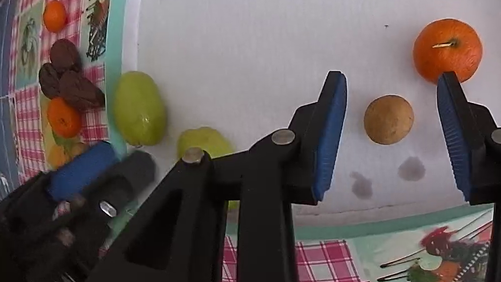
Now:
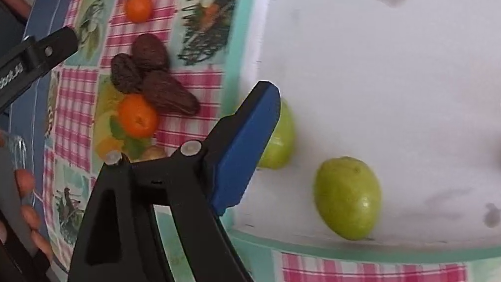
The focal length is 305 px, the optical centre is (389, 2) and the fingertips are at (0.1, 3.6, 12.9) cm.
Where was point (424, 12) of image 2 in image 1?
out of view
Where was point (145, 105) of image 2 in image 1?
[65, 105]
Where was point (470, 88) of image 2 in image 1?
[316, 45]
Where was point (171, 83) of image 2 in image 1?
[80, 81]
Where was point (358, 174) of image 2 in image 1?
[207, 143]
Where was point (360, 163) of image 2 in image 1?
[213, 132]
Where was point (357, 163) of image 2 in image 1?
[209, 132]
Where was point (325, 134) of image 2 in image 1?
[188, 105]
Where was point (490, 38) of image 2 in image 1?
out of view
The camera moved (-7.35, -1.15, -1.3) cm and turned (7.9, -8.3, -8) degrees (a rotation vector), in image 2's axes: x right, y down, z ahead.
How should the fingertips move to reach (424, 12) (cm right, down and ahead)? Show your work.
In image 1: out of view, so can't triangulate
Estimated depth ≈ 21.3 cm
Right of the camera = (x - centre x) * depth / focal length = (424 - 389) * 21.3 / 305 = 2.4 cm
Down from the camera = (y - centre y) * depth / focal length = (12 - 2) * 21.3 / 305 = 0.7 cm
From the fingertips = (right, down, depth) - fingertips = (2.4, 0.7, 21.3) - (0.1, 3.6, 12.9) = (2.3, -2.9, 8.4) cm
Is that point where the fingertips would close? no
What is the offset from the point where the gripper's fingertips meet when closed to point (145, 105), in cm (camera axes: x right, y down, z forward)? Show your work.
In image 1: (65, 105)
Lens distortion: too large to triangulate
Estimated depth ≈ 17.3 cm
Right of the camera ≈ -19.3 cm
Down from the camera ≈ 8.2 cm
From the fingertips = (right, down, depth) - fingertips = (-19.3, 8.2, 17.3) - (0.1, 3.6, 12.9) = (-19.4, 4.6, 4.4) cm
Is that point where the fingertips would close? no
